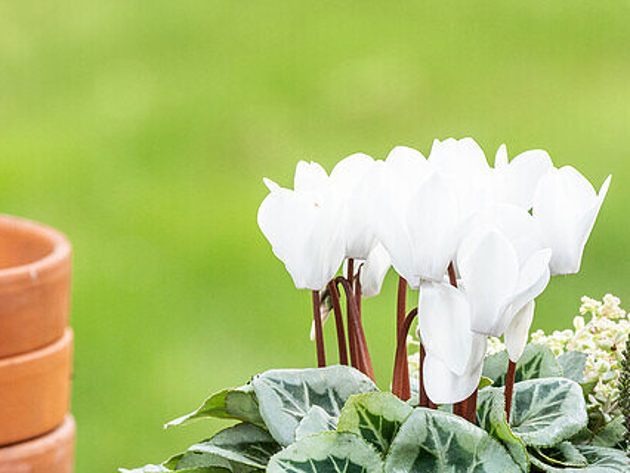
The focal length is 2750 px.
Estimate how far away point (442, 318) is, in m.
1.084
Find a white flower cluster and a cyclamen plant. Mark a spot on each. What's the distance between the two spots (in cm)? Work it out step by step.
White flower cluster: at (441, 243), depth ~ 108.0 cm
Cyclamen plant: at (386, 448), depth ~ 113.2 cm
Gap across the image ~ 8.1 cm
Depth gap = 113.2 - 108.0 = 5.2 cm
Straight-line distance = sqrt(gap across the image**2 + depth gap**2) = sqrt(8.1**2 + 5.2**2) = 9.6 cm
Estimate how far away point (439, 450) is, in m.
1.110
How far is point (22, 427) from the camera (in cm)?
147.4
